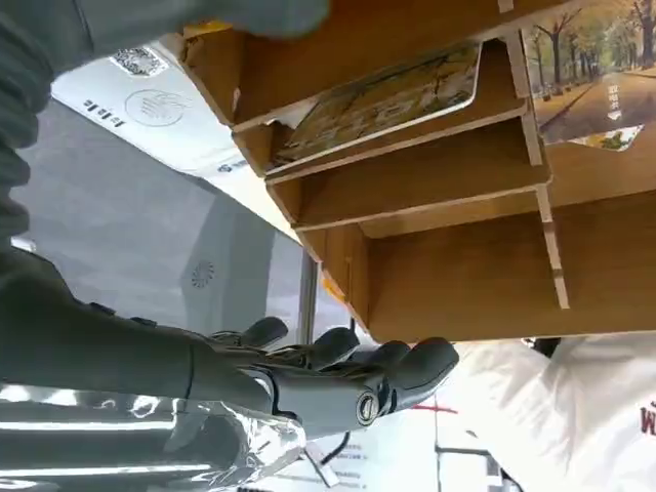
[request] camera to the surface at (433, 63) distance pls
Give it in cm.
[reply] 13.4 centimetres.
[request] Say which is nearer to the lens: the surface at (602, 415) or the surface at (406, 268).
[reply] The surface at (406, 268).
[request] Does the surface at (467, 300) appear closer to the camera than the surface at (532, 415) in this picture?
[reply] Yes.
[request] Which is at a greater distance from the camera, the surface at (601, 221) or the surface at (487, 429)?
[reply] The surface at (487, 429).
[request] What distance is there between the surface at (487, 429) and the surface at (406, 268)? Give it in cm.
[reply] 51.2 centimetres.
